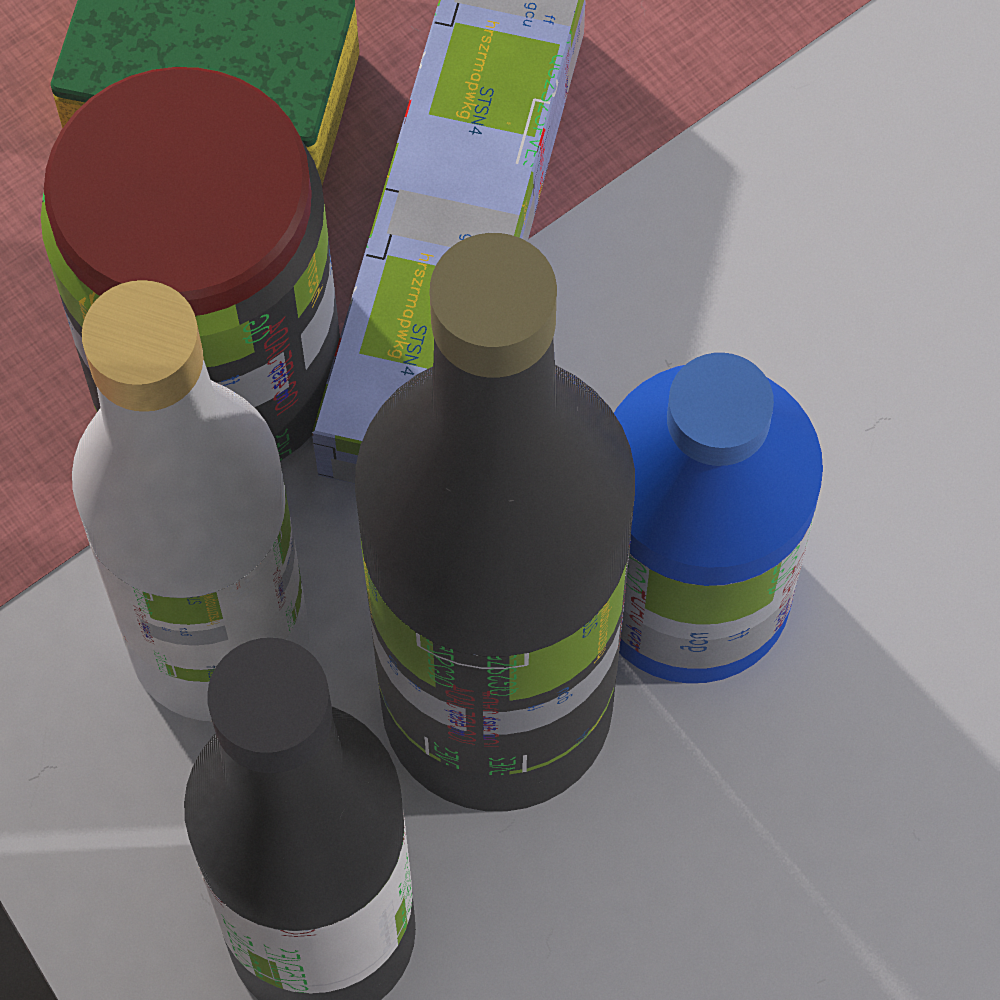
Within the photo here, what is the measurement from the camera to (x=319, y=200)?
3.028 ft

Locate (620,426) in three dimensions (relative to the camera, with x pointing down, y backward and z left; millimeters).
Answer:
(-20, -817, -33)

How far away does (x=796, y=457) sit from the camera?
889 millimetres

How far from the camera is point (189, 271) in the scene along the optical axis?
2.929ft

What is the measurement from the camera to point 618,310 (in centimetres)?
103.9

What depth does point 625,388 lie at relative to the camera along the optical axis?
1028 mm

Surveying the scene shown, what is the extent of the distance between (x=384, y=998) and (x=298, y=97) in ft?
1.005

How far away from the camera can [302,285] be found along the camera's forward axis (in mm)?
920

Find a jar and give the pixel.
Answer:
(202, 230)

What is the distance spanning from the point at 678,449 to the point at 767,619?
0.101 metres

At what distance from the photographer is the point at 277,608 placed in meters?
0.922

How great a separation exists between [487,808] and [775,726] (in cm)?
9.8

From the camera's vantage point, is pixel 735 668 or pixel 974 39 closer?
pixel 735 668

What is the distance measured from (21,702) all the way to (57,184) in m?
0.182

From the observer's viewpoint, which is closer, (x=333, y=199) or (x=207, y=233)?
(x=207, y=233)

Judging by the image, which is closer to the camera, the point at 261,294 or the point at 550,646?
the point at 550,646

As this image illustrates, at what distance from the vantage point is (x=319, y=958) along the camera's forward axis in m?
0.869

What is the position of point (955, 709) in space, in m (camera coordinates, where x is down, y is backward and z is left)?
(0.069, -0.983, -0.149)
